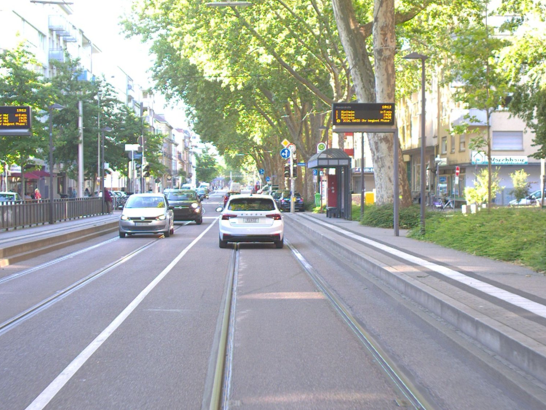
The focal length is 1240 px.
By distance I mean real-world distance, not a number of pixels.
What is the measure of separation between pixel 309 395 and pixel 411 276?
8124 millimetres

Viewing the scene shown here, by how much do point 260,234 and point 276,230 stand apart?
1.39 ft

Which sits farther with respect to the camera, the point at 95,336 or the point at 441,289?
the point at 441,289

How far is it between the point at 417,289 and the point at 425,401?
22.3 feet

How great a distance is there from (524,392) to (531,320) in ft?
9.30

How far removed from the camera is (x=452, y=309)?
13.2 meters

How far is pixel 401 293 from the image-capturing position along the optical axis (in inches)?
658

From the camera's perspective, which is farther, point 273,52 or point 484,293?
point 273,52

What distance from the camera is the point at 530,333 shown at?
10357 millimetres

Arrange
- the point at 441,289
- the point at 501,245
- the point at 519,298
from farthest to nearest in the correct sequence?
the point at 501,245
the point at 441,289
the point at 519,298

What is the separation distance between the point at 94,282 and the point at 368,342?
9191mm

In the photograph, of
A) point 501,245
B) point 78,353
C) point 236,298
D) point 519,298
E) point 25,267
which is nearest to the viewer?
point 78,353

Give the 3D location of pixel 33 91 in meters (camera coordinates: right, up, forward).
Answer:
(-13.46, 6.36, 69.82)

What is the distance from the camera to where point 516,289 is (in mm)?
15021

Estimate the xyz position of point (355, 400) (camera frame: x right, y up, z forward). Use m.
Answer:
(0.60, -1.42, 9.11)

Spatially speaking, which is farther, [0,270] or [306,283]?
[0,270]

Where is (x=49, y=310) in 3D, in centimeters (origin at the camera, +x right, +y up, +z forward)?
(-286, -134, 1585)

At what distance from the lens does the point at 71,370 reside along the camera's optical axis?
1053 cm

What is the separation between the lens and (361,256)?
2445 cm

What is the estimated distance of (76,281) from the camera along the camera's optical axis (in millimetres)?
20763

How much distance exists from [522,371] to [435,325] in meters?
3.49

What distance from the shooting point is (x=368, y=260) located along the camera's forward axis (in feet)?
75.2

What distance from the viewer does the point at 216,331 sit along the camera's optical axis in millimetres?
13560
